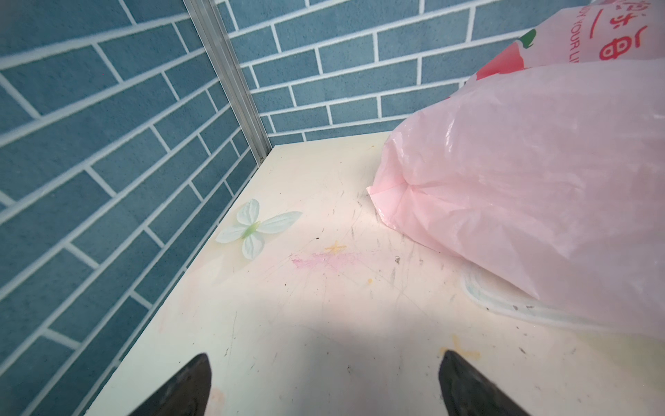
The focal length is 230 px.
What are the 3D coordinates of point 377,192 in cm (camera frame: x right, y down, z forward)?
(5.6, -3.1, 25.4)

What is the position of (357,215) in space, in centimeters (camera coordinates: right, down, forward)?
(3.9, -0.9, 28.4)

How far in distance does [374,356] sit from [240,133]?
1.399ft

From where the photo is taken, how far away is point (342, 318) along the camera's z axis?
200mm

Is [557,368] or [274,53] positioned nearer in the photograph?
[557,368]

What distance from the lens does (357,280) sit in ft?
0.725

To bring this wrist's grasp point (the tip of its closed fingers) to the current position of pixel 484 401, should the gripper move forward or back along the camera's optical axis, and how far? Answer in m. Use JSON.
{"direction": "back", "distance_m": 0.028}

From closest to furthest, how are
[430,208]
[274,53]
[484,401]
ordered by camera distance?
[484,401]
[430,208]
[274,53]

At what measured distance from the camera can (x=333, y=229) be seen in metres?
0.277

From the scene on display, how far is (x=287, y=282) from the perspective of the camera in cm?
24.1

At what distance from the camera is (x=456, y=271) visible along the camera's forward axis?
20.1 centimetres

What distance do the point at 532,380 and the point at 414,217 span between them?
0.129 meters

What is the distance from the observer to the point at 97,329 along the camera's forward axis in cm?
25.2

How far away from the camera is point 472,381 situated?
0.243ft

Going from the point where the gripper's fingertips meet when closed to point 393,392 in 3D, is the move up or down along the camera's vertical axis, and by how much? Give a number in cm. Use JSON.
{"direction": "down", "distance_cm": 5.5}

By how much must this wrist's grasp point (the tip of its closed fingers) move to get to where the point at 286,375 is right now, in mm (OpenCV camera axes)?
(-30, 59, 84)

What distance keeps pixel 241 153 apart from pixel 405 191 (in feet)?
1.133

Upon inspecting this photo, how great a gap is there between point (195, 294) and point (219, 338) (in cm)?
6.6

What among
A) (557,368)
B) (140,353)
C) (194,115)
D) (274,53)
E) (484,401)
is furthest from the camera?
(274,53)

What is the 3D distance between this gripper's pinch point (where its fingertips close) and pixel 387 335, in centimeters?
10.3

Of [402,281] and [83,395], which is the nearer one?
[402,281]

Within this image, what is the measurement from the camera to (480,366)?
15.2 centimetres

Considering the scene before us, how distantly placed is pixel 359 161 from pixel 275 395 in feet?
0.987

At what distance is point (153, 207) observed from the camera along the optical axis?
30.4 cm

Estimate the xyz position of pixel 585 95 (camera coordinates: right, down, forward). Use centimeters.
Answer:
(12.9, -5.9, 11.6)

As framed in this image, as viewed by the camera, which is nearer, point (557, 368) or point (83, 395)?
point (557, 368)

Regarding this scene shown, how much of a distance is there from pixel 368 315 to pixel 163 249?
286 millimetres
